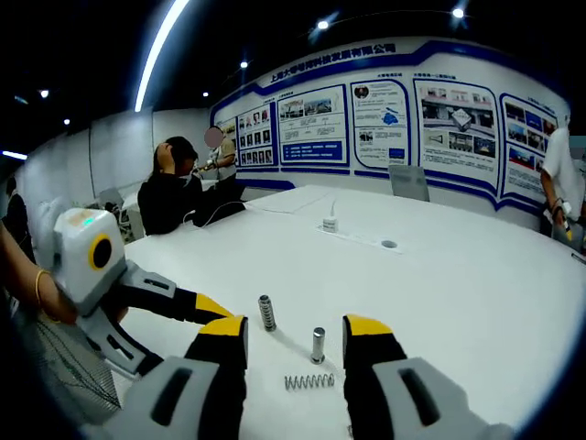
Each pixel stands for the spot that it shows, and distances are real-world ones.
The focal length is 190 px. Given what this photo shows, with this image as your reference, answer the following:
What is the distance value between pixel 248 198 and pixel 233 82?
2.610m

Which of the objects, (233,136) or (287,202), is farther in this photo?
(233,136)

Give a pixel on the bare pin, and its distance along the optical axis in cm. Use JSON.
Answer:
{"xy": [317, 345], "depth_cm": 16.9}

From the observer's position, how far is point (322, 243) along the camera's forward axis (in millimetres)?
474

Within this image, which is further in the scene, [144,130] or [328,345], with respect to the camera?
[144,130]

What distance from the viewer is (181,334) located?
212mm

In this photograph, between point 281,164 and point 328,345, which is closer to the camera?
point 328,345

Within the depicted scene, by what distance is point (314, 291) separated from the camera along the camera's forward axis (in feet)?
1.006

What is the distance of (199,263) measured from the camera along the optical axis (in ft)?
1.317

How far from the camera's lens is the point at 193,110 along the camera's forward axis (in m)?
3.605

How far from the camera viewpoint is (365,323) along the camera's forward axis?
86 millimetres

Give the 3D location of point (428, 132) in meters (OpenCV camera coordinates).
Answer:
(1.344, -0.962, 1.456)

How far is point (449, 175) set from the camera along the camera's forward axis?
1.467 metres

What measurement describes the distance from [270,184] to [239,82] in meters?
2.289

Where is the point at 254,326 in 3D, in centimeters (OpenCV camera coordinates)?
(-5.9, 14.0, 24.0)

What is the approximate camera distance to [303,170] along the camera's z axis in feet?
9.017

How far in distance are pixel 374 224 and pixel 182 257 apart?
1.863 feet

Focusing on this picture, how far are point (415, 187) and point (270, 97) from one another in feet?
8.622

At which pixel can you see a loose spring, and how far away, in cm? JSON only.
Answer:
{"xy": [309, 379], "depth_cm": 16.0}
